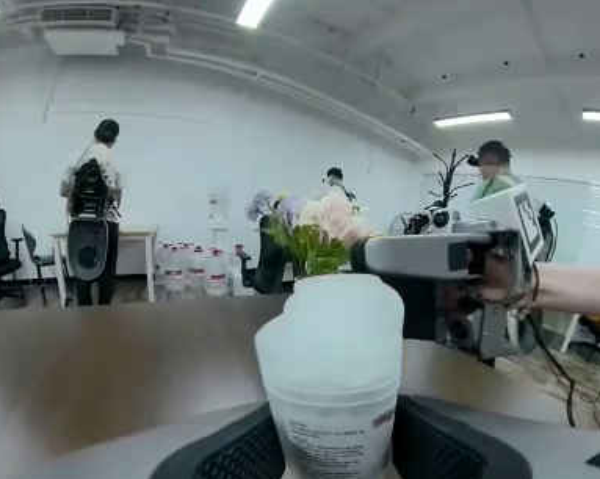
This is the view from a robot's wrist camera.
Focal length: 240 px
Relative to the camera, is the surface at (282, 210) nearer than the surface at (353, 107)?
yes
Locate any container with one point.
(334, 385)
